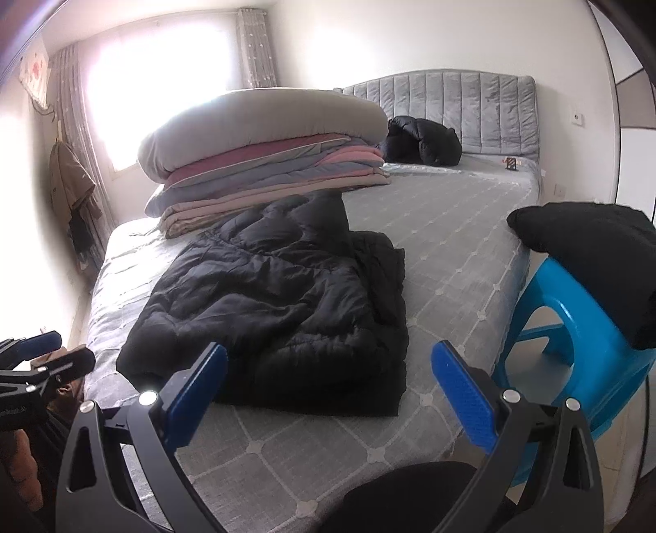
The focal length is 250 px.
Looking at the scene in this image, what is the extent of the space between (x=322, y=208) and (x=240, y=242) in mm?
120

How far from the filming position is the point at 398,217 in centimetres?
61.7

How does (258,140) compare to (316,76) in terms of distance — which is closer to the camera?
(258,140)

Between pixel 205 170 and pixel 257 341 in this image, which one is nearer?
pixel 257 341

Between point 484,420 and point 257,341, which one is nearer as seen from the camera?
point 484,420

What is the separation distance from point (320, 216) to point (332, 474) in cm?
28.9

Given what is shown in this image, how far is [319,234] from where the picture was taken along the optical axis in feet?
0.954

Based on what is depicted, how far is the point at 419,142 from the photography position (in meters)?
1.117

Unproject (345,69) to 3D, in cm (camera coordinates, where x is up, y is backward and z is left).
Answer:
(196.7, -181.7, -14.3)

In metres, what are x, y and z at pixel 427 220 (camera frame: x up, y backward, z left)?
(0.136, -0.580, -0.239)

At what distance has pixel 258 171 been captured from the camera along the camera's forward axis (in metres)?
0.845

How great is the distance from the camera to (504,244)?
0.445m

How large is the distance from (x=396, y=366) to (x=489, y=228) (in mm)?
482

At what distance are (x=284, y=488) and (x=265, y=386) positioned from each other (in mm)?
95

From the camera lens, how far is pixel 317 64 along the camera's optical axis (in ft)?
6.533

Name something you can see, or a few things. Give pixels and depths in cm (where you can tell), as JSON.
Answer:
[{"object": "blue plastic stool", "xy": [574, 340]}, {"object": "grey pillow", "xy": [266, 119], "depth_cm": 72.4}]

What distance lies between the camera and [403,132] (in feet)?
3.852

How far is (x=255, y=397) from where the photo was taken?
0.608 feet
